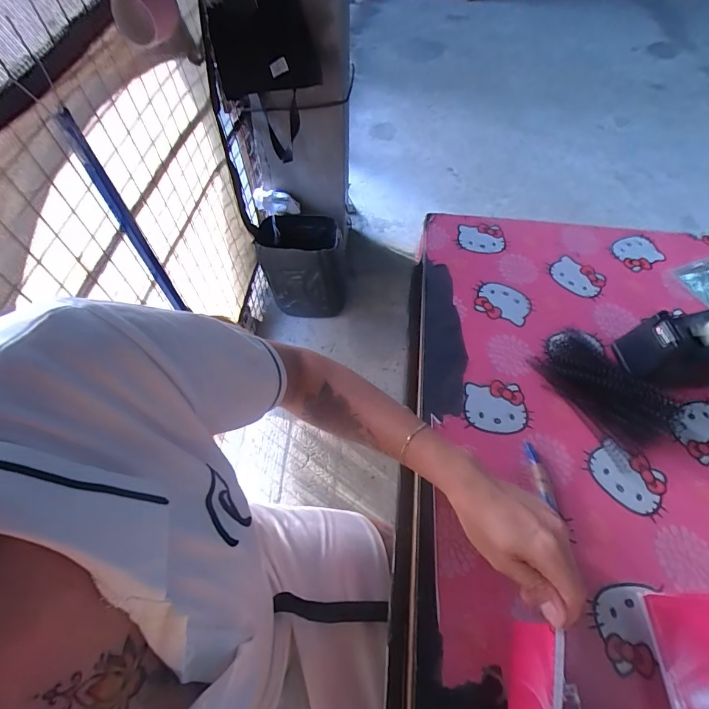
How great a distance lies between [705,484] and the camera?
0.476 metres

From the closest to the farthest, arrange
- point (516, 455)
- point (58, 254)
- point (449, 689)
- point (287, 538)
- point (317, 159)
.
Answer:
point (449, 689)
point (516, 455)
point (287, 538)
point (58, 254)
point (317, 159)

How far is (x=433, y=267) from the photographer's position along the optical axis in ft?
2.165

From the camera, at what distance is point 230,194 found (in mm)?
1266

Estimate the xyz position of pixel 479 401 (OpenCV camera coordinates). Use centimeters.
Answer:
(16.2, 6.0, 52.8)

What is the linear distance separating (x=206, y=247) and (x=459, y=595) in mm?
1056

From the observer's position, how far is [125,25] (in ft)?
2.353

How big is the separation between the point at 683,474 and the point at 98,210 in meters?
0.955

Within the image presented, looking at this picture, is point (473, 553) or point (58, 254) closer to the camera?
point (473, 553)

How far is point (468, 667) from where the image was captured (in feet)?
1.241

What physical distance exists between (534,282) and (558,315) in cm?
7.1

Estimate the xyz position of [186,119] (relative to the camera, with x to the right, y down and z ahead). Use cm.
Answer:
(-39.3, -54.8, 95.4)

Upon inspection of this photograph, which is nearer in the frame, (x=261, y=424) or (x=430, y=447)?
(x=430, y=447)

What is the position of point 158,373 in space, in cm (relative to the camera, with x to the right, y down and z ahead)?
(-12.1, 1.2, 25.3)

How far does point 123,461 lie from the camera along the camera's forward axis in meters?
0.223

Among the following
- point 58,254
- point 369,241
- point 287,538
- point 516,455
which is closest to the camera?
point 516,455

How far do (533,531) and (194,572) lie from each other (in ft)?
0.852

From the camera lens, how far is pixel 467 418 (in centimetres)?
51.3

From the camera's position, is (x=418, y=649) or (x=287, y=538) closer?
(x=418, y=649)

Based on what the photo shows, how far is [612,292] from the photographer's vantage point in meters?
0.640

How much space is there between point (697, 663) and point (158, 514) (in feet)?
1.551

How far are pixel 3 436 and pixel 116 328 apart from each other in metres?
0.078

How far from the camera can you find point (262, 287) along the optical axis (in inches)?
67.40
